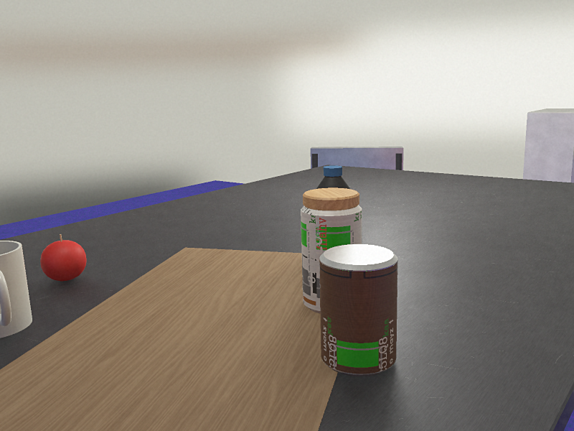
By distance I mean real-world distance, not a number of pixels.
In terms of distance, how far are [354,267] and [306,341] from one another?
0.140 metres

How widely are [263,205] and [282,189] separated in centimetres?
20.2

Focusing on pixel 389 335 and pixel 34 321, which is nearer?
pixel 389 335

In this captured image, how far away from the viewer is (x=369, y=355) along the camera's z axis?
515mm

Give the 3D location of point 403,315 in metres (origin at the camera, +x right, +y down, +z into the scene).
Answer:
(0.138, 0.118, 0.660)

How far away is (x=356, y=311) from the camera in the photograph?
0.505 meters

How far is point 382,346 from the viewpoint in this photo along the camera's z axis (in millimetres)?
517

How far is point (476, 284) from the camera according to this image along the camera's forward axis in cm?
75.5

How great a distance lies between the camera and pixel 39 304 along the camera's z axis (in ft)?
2.395

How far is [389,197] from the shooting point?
1.346m

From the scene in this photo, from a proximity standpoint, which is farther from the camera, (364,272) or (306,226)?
(306,226)

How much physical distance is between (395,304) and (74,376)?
1.041 ft

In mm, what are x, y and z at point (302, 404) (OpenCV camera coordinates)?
(13, 163, 480)

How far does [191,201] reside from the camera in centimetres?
136.6

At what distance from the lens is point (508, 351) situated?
56.5 cm

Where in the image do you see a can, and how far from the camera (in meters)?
[358,309], 0.504 meters

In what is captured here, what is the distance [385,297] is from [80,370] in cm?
30.8

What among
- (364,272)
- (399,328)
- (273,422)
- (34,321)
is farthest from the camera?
(34,321)
